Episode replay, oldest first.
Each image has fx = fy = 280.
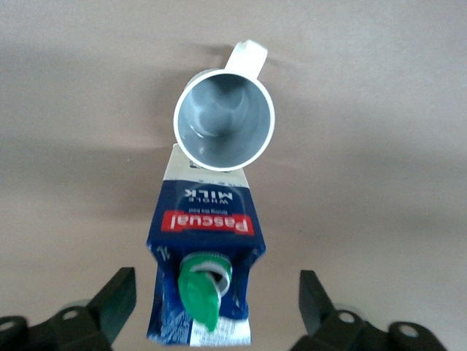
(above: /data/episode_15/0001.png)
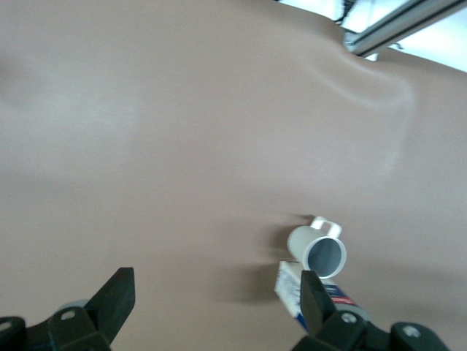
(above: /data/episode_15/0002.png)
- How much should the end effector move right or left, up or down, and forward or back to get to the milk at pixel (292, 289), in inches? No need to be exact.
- 5 inches to the right, 7 inches down, 15 inches forward
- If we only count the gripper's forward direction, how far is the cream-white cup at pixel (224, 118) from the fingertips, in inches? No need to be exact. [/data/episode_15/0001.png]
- 6 inches
